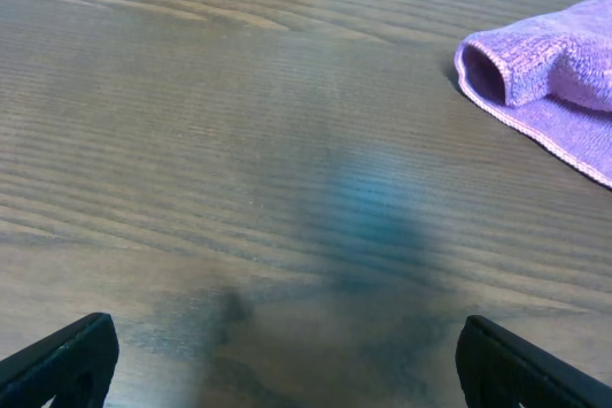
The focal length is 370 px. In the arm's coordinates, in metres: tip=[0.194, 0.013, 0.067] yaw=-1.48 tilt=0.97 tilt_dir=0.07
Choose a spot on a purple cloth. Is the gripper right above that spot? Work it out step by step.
Purple cloth: at (552, 69)
Going straight down, the gripper lands at: (273, 366)
Gap right in the picture ≈ 0.164 m
Gap up in the picture ≈ 0.164 m
Picture right, in the arm's axes = (cos(yaw), sin(yaw)) = (cos(-1.48), sin(-1.48)) = (0.091, -0.996)
Picture up, in the arm's axes = (-sin(yaw), cos(yaw)) = (0.996, 0.091)
Move = gap right × picture right + gap up × picture up = 0.164 × (0.091, -0.996) + 0.164 × (0.996, 0.091) = (0.178, -0.148) m
Target = tip + move = (0.194, 0.013) + (0.178, -0.148) = (0.372, -0.135) m
Distance to move = √(0.178² + (-0.148)²) = 0.231 m
Lined up (within 0.02 m)? 0.231 ≥ 0.02, so no
